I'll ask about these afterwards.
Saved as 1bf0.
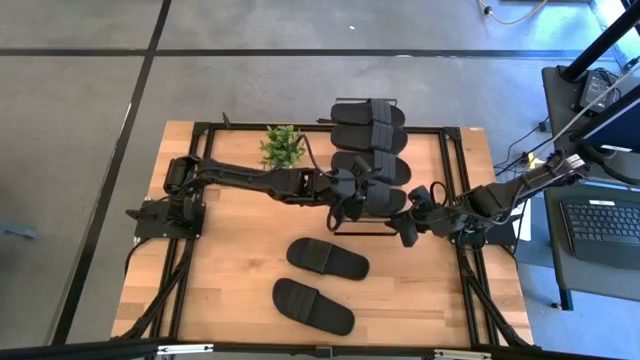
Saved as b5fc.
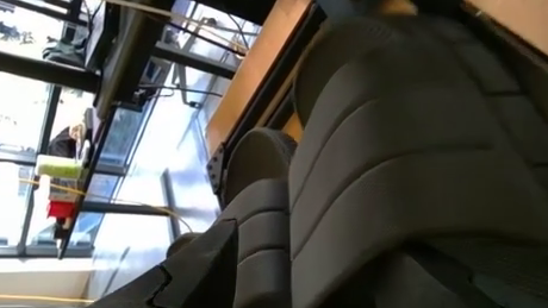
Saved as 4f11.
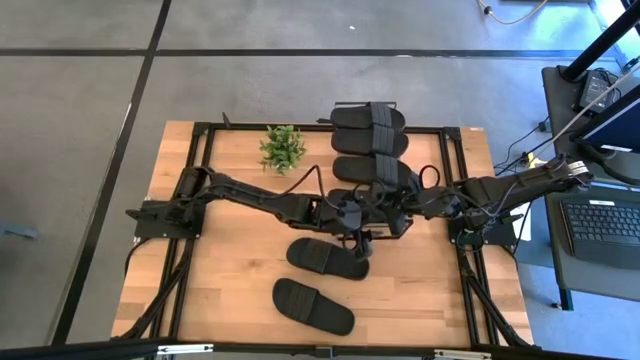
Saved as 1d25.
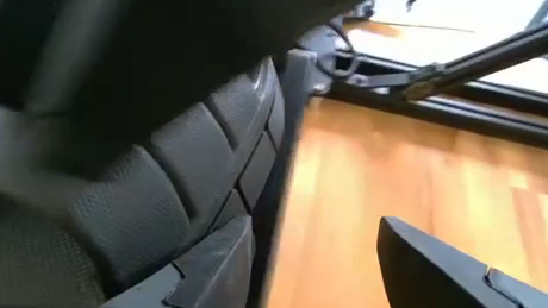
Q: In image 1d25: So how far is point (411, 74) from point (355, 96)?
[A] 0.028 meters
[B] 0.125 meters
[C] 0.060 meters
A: [C] 0.060 meters
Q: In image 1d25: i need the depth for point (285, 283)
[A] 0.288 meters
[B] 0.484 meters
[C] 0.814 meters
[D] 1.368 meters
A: [A] 0.288 meters
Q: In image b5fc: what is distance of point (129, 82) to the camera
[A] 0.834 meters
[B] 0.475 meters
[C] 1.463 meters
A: [A] 0.834 meters
